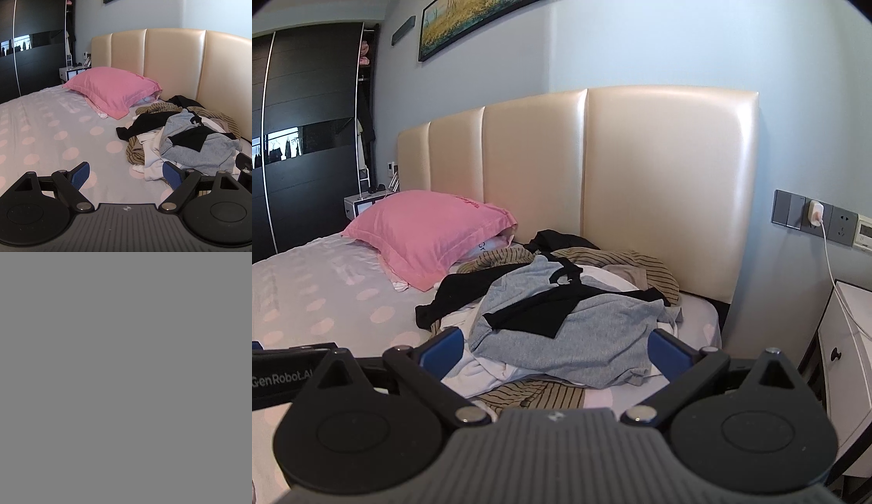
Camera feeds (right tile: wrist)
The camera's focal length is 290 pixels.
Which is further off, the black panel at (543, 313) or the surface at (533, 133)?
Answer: The surface at (533, 133) is the more distant one.
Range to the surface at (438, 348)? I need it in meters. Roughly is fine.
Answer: The surface at (438, 348) sits about 0.10 meters away.
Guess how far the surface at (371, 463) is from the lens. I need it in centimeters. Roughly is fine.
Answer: 4 centimeters from the camera.
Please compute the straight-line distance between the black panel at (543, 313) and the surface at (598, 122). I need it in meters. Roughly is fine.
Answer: That's roughly 0.52 meters.
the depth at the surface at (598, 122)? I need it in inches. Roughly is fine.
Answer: Estimated at 27 inches.
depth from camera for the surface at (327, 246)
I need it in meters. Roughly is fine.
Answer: Estimated at 1.00 meters.
